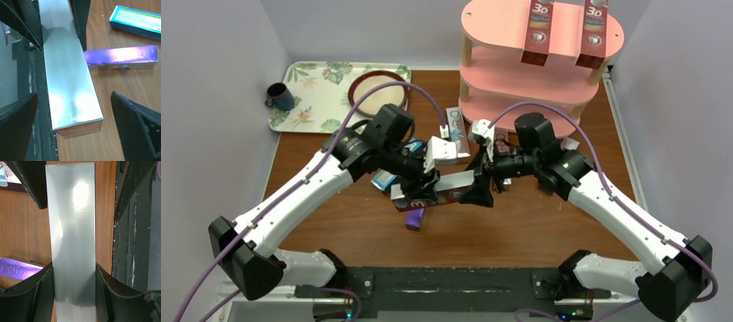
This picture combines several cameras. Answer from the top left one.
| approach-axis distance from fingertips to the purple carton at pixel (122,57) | 6 inches. |
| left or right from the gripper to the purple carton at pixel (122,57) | Right. |
